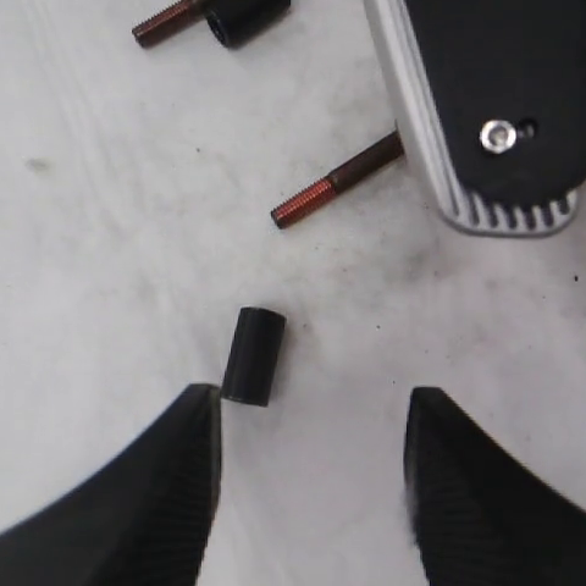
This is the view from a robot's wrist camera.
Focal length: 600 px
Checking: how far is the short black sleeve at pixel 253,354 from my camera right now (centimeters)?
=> The camera is separated from the short black sleeve at pixel 253,354 by 21.3 centimeters.
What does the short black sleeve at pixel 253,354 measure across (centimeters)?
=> The short black sleeve at pixel 253,354 is approximately 1.7 centimeters in width.
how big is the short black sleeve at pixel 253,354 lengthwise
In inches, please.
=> The estimate for the length of the short black sleeve at pixel 253,354 is 1.3 inches.
